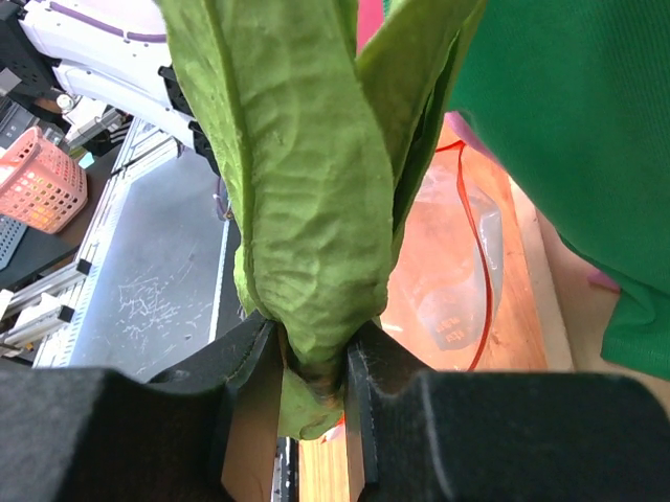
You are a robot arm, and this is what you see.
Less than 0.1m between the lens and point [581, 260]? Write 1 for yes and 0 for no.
0
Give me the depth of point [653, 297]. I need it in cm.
27.8cm
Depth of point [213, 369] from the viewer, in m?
0.078m
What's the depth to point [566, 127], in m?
0.170m
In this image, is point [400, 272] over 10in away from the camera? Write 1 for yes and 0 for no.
1
